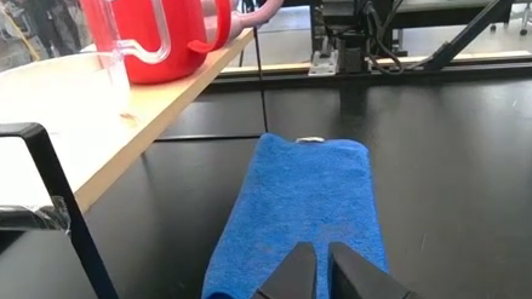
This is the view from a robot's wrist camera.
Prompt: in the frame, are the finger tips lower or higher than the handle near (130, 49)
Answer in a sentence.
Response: In the frame, the finger tips appear lower than the handle near (130, 49).

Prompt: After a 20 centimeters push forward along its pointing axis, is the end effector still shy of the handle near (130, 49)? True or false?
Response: False.

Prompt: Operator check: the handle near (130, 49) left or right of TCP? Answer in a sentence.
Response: With respect to the fingers, the handle near (130, 49) is located on the left.

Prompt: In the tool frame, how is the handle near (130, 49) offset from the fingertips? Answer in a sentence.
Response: Using the gripper's own axes, the move from the fingertips to the handle near (130, 49) is 9.4 centimeters to the left, 5.7 centimeters up and 12.6 centimeters forward.

